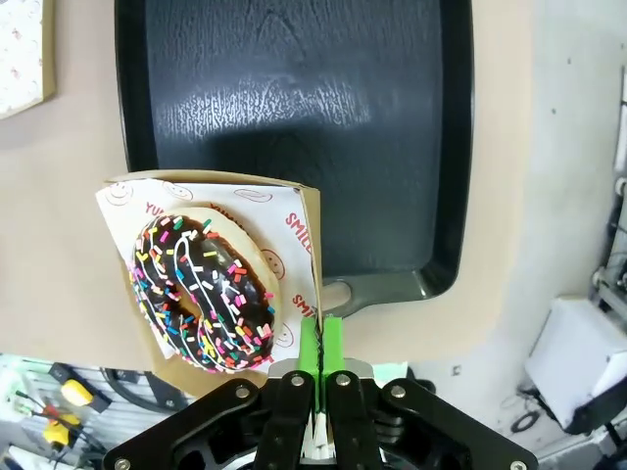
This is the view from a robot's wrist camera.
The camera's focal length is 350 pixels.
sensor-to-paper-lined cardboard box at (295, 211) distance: 14.1 centimeters
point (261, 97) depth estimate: 26.9 centimeters
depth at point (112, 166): 29.0 centimeters
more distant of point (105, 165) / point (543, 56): point (543, 56)
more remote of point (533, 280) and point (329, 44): point (533, 280)
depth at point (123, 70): 23.2 centimeters
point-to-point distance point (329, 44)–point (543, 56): 126.5 centimeters
